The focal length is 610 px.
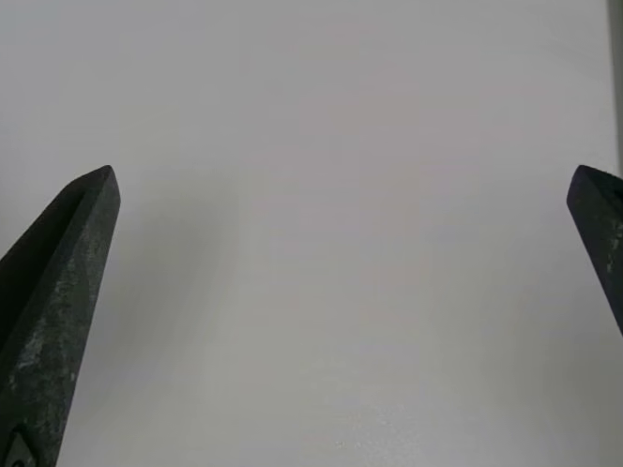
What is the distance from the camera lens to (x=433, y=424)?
0.271 metres

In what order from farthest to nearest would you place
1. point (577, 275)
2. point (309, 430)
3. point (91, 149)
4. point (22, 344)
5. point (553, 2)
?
1. point (553, 2)
2. point (577, 275)
3. point (91, 149)
4. point (309, 430)
5. point (22, 344)

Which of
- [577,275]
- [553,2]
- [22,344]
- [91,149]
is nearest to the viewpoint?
[22,344]

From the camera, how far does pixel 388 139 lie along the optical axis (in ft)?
1.018

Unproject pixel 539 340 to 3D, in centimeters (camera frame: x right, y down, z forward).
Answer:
(10.7, 5.0, 29.1)

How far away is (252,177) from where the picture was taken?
0.291m

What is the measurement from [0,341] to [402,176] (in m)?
0.245

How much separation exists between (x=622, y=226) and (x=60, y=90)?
10.32 inches

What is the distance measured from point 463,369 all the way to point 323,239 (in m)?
0.087

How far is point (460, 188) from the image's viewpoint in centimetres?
30.9

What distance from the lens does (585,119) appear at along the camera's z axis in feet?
1.101

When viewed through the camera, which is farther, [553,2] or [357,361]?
[553,2]

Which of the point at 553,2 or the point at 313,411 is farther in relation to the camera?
the point at 553,2

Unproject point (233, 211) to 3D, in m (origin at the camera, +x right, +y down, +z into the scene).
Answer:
(-0.037, -0.011, 0.285)

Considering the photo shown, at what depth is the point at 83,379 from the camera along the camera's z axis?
25.1 cm

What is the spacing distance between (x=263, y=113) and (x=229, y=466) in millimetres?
164

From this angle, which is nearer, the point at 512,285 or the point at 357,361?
the point at 357,361

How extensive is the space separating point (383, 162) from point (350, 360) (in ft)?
0.326

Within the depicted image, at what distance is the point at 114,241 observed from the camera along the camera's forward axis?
0.271 metres

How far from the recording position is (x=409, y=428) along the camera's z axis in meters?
0.269

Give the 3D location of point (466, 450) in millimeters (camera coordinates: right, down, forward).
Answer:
(67, 94, 270)

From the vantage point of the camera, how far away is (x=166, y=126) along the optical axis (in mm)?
292
